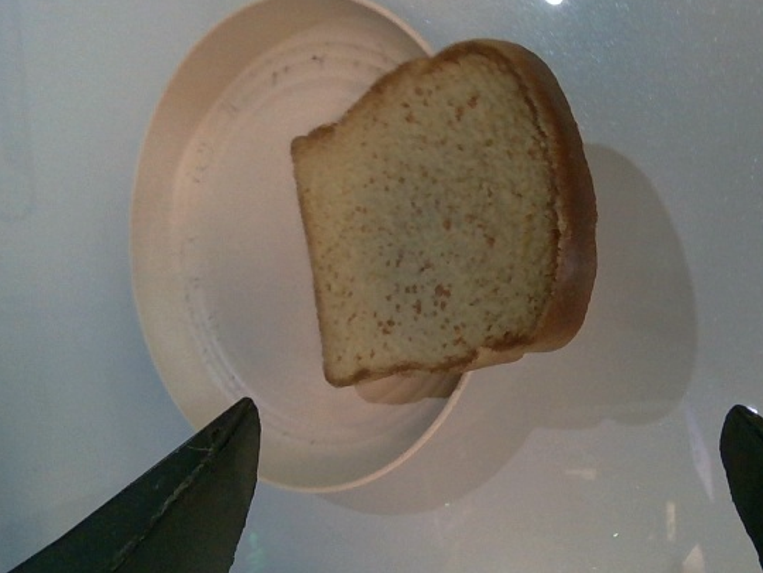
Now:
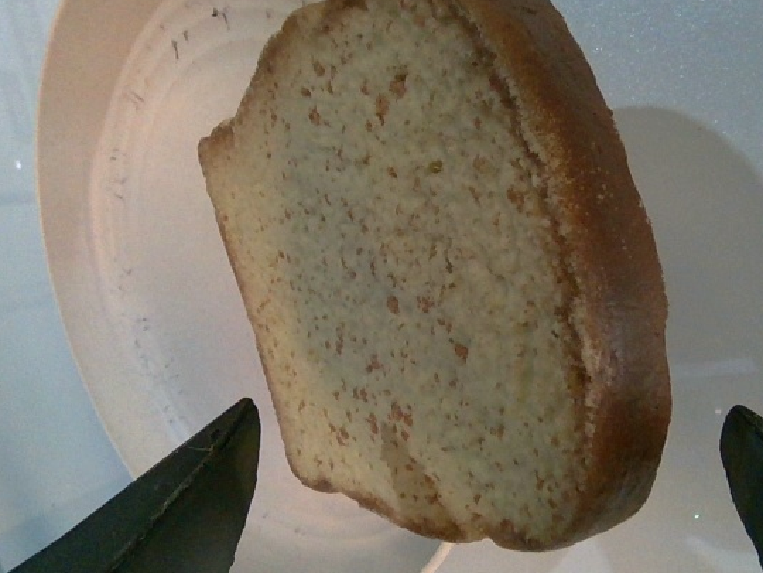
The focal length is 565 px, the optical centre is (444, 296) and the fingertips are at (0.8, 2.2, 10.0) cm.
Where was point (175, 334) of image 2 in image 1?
[222, 292]
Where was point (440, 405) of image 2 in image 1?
[472, 276]
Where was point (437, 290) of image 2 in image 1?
[480, 208]
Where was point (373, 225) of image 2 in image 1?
[441, 178]
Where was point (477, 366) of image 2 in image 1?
[500, 245]
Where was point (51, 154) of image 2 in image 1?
[155, 141]
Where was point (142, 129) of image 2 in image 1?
[230, 131]
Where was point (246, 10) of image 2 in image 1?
[339, 59]
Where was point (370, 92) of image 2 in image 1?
[454, 104]
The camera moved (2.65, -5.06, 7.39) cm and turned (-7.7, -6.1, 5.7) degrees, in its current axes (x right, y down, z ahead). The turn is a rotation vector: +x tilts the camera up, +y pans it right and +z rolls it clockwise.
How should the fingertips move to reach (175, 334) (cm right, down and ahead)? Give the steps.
In image 1: (222, 292)
Lens distortion: small
Corrected for the turn = (222, 292) rotated by (7.7, 6.1, -5.7) degrees = (284, 236)
Disparity in x = 284 - 175 = 109 px
Pixels from centre = 284 - 444 = -160 px
Depth = (focal length * move right - pixels from centre * move ahead) / disparity = (565 * 2.65 - (-160) * 7.39) / 109 = (1497.25 - (-1182.4)) / 109 = 2679.65 / 109 = 24.6 cm
Right of the camera = (x - centre x) * depth / focal length = (175 - 444) * 24.6 / 565 = -11.7 cm
Down from the camera = (y - centre y) * depth / focal length = (334 - 296) * 24.6 / 565 = 1.7 cm
Offset = (right, down, depth) - fingertips = (-11.7, 1.7, 24.6) - (0.8, 2.2, 10.0) = (-12.5, -0.5, 14.6) cm
Would the fingertips close on that exact spot? no
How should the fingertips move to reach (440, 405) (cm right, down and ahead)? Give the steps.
In image 1: (472, 276)
Lens distortion: small
Corrected for the turn = (472, 276) rotated by (7.7, 6.1, -5.7) degrees = (528, 193)
Disparity in y = 193 - 405 = -212 px
Pixels from centre = 193 - 296 = -103 px
Depth = (focal length * move down - pixels from centre * move ahead) / disparity = (565 * (-5.06) - (-103) * 7.39) / (-212) = (-2858.9 - (-761.17)) / (-212) = -2097.73 / (-212) = 9.9 cm
Right of the camera = (x - centre x) * depth / focal length = (440 - 444) * 9.9 / 565 = -0.1 cm
Down from the camera = (y - centre y) * depth / focal length = (405 - 296) * 9.9 / 565 = 1.9 cm
Offset = (right, down, depth) - fingertips = (-0.1, 1.9, 9.9) - (0.8, 2.2, 10.0) = (-0.9, -0.3, -0.1) cm
Would the fingertips close on that exact spot? yes
